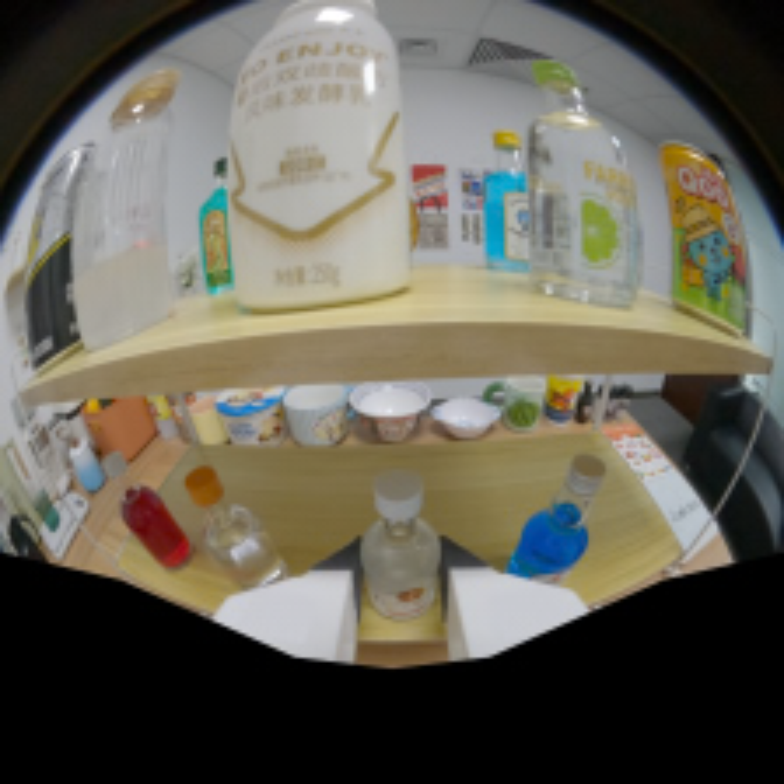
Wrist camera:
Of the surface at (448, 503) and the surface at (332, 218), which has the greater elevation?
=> the surface at (332, 218)
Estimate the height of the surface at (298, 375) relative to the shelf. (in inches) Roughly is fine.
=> 6 inches
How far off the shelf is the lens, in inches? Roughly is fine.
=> 7 inches
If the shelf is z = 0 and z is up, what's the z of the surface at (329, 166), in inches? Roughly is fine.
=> 8 inches
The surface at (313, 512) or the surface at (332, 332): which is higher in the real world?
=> the surface at (332, 332)
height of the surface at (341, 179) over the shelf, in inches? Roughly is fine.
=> 8 inches
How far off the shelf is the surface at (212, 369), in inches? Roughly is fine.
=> 6 inches
